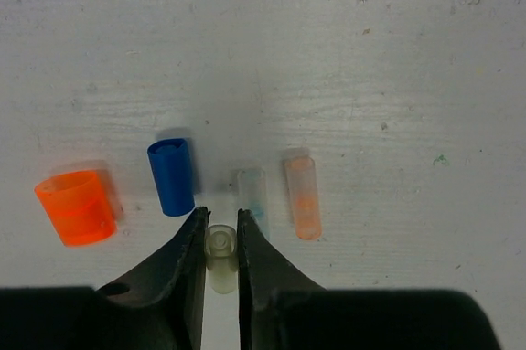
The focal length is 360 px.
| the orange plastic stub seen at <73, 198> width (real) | 1.0 inches. |
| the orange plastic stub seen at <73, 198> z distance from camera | 5.9 inches. |
